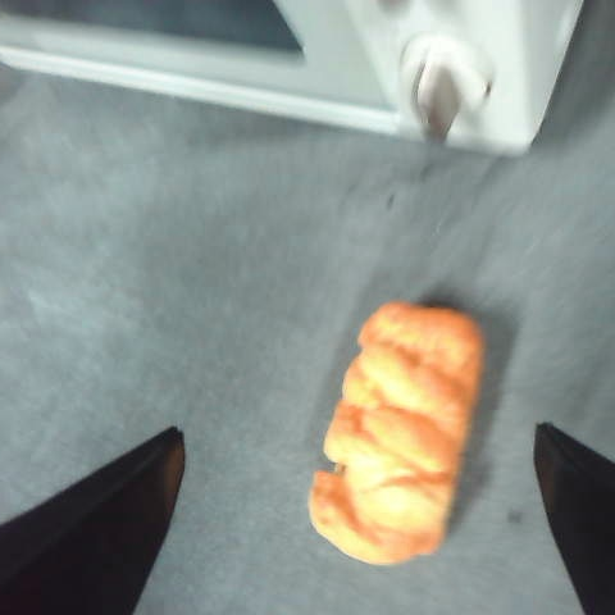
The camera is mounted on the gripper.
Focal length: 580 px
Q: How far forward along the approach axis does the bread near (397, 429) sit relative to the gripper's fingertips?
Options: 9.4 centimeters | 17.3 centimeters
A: 9.4 centimeters
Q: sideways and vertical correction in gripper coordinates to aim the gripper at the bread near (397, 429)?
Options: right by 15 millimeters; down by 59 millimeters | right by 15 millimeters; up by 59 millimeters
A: right by 15 millimeters; down by 59 millimeters
